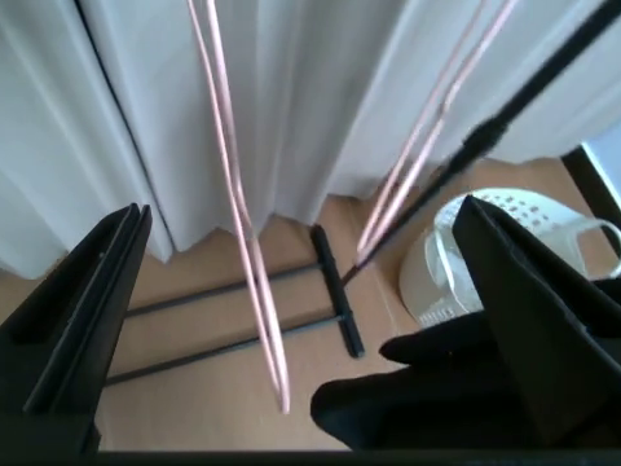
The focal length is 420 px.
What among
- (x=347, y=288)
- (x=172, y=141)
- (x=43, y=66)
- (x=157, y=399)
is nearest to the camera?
(x=43, y=66)

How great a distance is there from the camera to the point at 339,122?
86.1cm

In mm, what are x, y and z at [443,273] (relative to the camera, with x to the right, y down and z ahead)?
(299, 92, 994)

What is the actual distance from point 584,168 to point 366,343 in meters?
1.000

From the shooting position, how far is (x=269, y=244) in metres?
1.304

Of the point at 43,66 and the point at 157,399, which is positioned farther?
the point at 157,399

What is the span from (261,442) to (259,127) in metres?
0.799

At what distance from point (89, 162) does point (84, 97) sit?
0.199m

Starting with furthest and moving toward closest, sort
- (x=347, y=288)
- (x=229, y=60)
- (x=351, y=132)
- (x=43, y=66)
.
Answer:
(x=347, y=288), (x=351, y=132), (x=229, y=60), (x=43, y=66)

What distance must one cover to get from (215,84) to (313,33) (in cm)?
18.0

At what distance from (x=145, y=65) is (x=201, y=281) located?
0.758 metres

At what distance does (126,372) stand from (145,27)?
0.895 metres

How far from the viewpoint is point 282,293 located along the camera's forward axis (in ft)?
4.096

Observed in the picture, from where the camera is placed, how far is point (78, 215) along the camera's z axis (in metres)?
0.848

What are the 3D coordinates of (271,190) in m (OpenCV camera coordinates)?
(-0.108, -0.114, 1.136)

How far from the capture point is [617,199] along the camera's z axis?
1.470m

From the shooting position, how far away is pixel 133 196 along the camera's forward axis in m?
0.837

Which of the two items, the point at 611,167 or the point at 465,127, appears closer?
the point at 465,127

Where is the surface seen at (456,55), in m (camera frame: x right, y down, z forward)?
(0.262, -0.323, 0.789)

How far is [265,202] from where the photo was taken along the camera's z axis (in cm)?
116.3

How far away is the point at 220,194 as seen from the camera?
110.0cm

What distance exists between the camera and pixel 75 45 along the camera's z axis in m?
0.480

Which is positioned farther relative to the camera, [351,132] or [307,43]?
[351,132]
